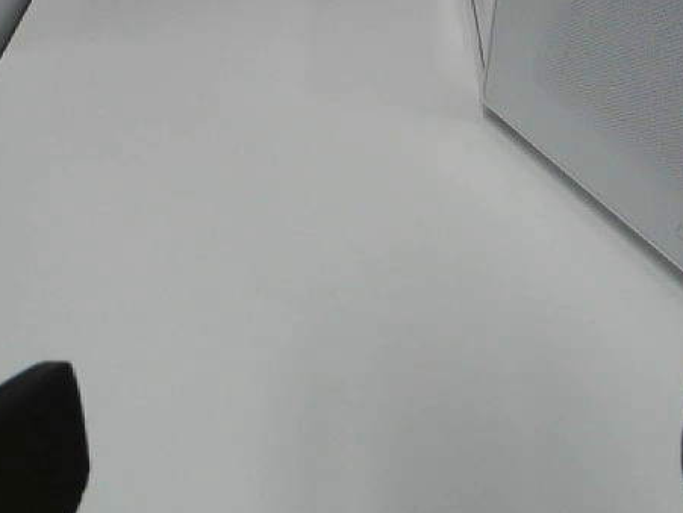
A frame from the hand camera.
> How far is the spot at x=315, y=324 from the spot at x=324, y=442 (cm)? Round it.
It comes to 7 centimeters.
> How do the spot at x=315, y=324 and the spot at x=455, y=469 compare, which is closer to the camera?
I'd say the spot at x=455, y=469.
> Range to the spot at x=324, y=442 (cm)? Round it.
It's roughly 37 centimeters from the lens.
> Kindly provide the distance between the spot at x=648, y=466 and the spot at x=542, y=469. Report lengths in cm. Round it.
Around 5 centimeters.
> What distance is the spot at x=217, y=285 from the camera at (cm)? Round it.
Estimated at 43 centimeters.
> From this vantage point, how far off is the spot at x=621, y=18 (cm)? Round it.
The depth is 37 centimeters.
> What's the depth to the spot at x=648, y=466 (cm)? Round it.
Estimated at 35 centimeters.
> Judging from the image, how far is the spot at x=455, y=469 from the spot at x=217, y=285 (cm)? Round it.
It comes to 17 centimeters.
